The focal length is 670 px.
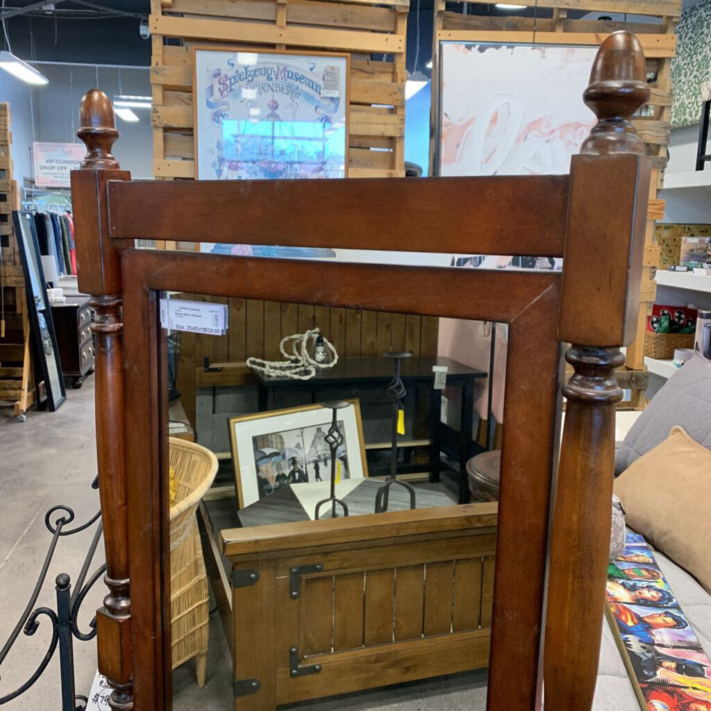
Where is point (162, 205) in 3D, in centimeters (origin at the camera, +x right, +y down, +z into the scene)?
(-25, -19, 85)

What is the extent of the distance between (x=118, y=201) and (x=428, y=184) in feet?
1.49

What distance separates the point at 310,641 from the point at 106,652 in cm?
38

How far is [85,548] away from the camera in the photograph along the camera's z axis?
2.93 m

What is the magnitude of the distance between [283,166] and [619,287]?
1986 millimetres

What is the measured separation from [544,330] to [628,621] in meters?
0.95

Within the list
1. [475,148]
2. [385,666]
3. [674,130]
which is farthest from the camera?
[674,130]

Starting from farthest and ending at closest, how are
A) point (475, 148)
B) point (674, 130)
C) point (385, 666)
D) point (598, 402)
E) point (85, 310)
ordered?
1. point (85, 310)
2. point (674, 130)
3. point (475, 148)
4. point (385, 666)
5. point (598, 402)

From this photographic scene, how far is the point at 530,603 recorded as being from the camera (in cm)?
69

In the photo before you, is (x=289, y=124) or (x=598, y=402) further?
(x=289, y=124)

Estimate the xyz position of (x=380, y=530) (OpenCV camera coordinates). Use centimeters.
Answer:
(3, 21, 80)

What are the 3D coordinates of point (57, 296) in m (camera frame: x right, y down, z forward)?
(-2.38, -0.47, 5.34)

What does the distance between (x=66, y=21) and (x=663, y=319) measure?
765cm

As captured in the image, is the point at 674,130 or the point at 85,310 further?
the point at 85,310

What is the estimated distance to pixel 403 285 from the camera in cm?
71

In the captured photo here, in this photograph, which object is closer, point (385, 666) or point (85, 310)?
point (385, 666)

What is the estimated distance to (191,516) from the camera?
37.6 inches

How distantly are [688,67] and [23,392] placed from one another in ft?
16.4

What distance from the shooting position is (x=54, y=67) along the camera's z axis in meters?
10.2

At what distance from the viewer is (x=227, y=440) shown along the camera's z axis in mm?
885

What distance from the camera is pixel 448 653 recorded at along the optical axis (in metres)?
0.77

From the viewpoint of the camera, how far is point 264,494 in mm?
858

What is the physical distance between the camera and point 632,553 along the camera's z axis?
1.61m
